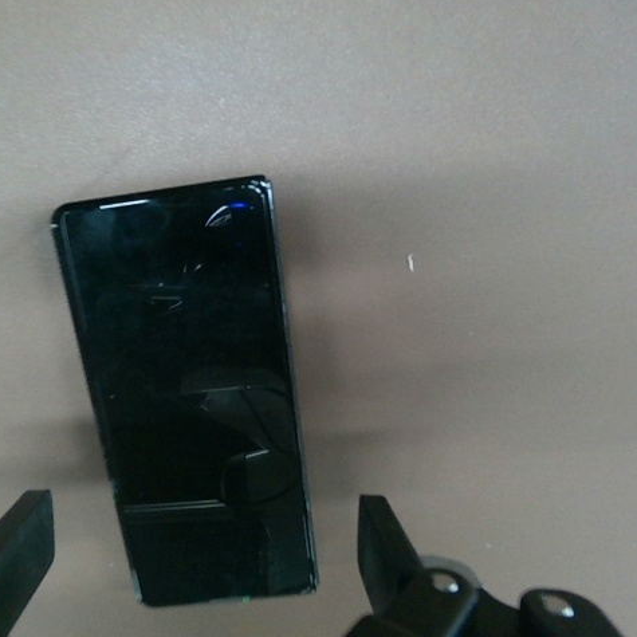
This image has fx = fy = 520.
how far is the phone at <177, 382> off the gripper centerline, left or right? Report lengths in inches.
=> 0.4in left
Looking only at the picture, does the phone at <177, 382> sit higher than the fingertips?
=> yes
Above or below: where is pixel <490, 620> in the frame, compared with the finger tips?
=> below
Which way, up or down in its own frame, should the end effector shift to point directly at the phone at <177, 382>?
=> up
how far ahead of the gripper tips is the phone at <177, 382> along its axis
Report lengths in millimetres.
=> 11mm
